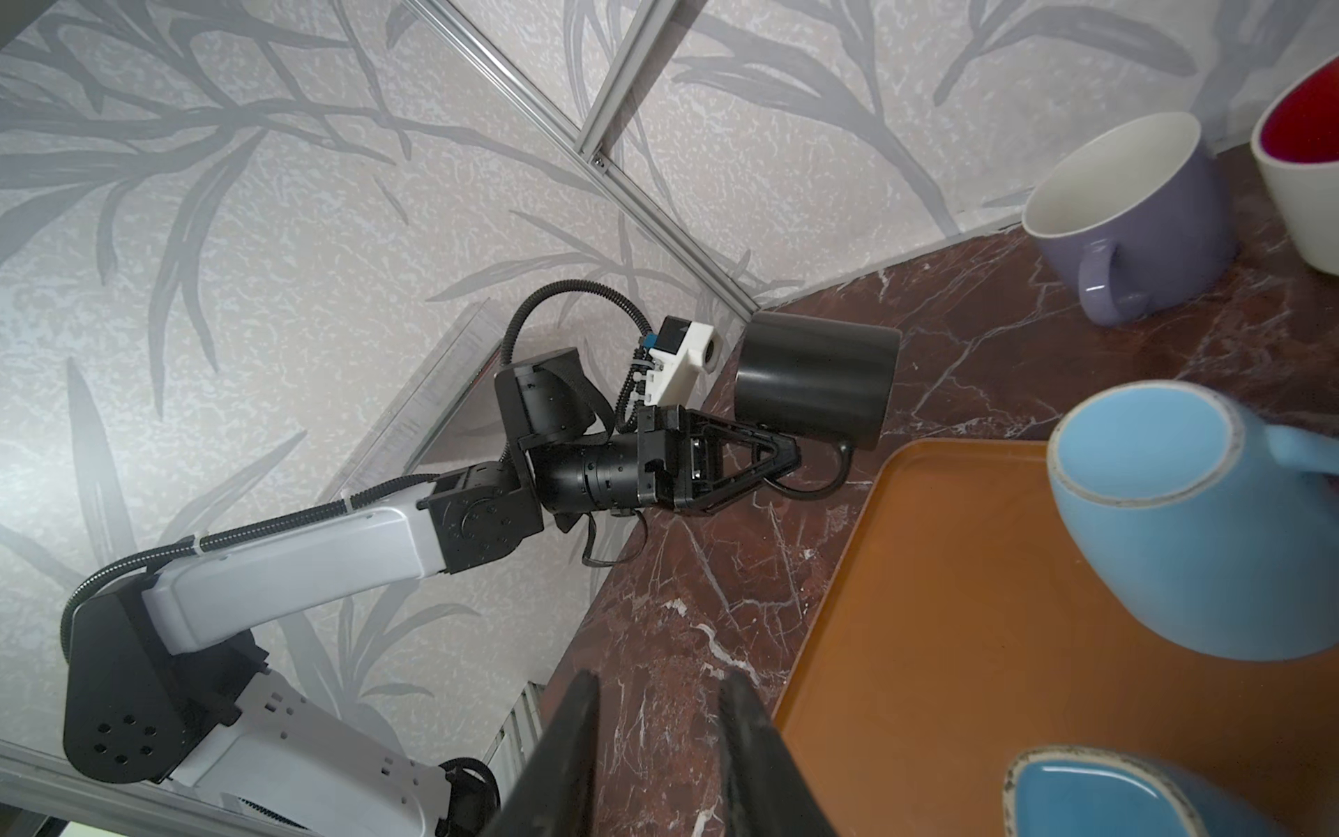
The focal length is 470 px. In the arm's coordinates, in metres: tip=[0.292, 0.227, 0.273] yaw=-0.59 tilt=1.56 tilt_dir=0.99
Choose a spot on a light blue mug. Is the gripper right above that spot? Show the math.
Light blue mug: at (1197, 501)
Going straight down, the gripper lands: below the image
Gap right in the image ~ 0.119 m
Gap up in the image ~ 0.074 m
Image right, in the arm's axes = (cos(yaw), sin(yaw)) = (cos(-0.59), sin(-0.59)) = (0.831, -0.556)
Image up, in the arm's axes = (-sin(yaw), cos(yaw)) = (0.556, 0.831)
Move = gap right * image right + gap up * image up = 0.119 * (0.831, -0.556) + 0.074 * (0.556, 0.831) = (0.140, -0.005) m
Goal = tip + move = (0.292, 0.227) + (0.140, -0.005) = (0.432, 0.222) m
Distance to move = sqrt(0.140**2 + (-0.005)**2) = 0.140 m
Lined up (within 0.02 m)? 0.140 >= 0.02, so no
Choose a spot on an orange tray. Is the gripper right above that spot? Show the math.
Orange tray: at (973, 652)
Going straight down, the gripper lands: below the image
Gap right in the image ~ 0.009 m
Gap up in the image ~ 0.132 m
Image right, in the arm's axes = (cos(yaw), sin(yaw)) = (cos(-0.59), sin(-0.59)) = (0.831, -0.556)
Image up, in the arm's axes = (-sin(yaw), cos(yaw)) = (0.556, 0.831)
Move = gap right * image right + gap up * image up = 0.009 * (0.831, -0.556) + 0.132 * (0.556, 0.831) = (0.081, 0.105) m
Goal = tip + move = (0.292, 0.227) + (0.081, 0.105) = (0.373, 0.332) m
Distance to move = sqrt(0.081**2 + 0.105**2) = 0.133 m
Lined up (within 0.02 m)? 0.133 >= 0.02, so no
